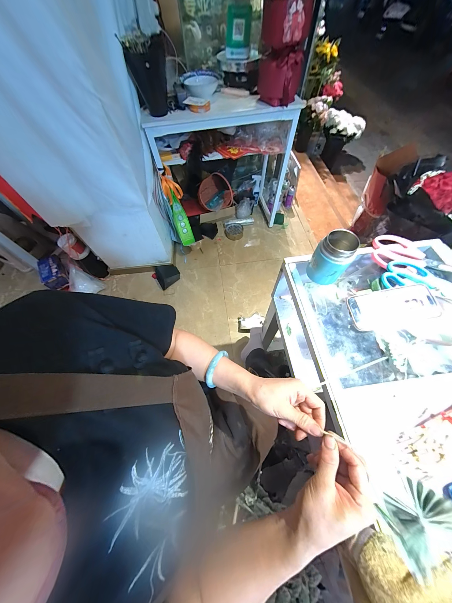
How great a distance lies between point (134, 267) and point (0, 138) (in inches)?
29.84

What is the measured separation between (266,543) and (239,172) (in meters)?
2.135

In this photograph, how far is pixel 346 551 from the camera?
0.296 m

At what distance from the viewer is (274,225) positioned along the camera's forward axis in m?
1.571

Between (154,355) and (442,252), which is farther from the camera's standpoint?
(442,252)

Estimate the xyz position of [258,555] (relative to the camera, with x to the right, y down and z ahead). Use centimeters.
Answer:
(4.0, 31.2, 23.7)

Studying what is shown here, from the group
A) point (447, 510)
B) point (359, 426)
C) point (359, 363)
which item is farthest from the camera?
point (359, 363)

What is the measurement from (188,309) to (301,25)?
4.364 ft

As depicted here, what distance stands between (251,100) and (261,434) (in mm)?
1385

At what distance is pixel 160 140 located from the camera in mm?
1028

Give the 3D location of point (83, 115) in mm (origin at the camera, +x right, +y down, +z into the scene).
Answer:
(-510, -664, 690)

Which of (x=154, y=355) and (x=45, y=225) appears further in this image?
(x=45, y=225)

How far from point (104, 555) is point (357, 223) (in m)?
1.800

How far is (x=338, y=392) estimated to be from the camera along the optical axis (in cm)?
33.7

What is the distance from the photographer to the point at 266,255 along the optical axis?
1.433 metres

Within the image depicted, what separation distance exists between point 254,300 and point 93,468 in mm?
1166

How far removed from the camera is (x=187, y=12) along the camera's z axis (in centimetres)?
103.5

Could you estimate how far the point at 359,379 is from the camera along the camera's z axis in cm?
34.5

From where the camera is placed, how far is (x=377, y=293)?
1.282 ft

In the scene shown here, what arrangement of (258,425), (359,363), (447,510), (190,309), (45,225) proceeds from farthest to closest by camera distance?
(45,225) > (190,309) > (258,425) > (359,363) > (447,510)

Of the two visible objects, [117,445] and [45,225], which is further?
[45,225]

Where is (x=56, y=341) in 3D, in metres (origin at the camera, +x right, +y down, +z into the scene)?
(-0.150, 0.036, 0.171)

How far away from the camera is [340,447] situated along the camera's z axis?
0.246m
